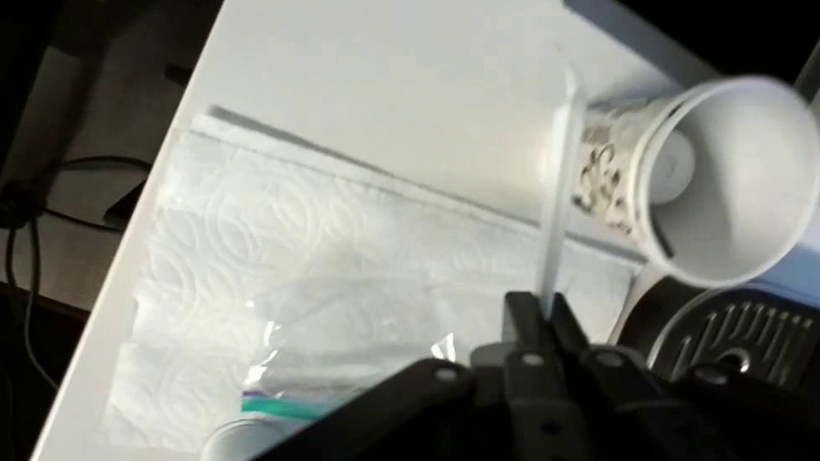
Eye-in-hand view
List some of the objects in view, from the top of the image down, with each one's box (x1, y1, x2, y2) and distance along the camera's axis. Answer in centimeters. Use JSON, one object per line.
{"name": "white paper towel", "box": [102, 115, 636, 452], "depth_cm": 33.1}
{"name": "clear plastic zip bag", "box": [242, 278, 458, 420], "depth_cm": 35.4}

